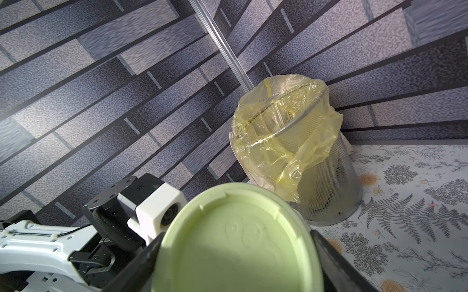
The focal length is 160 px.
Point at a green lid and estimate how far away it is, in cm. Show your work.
Location: (238, 243)
Edges: (164, 237), (311, 237)
Size in the image = 311 - 164 = 147 px
Physical size: about 7.6 cm
Depth = focal length * physical size / size in the image = 160 * 7.6 / 147 = 8.3 cm
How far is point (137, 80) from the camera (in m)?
0.62
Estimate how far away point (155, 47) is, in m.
0.65
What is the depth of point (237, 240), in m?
0.09
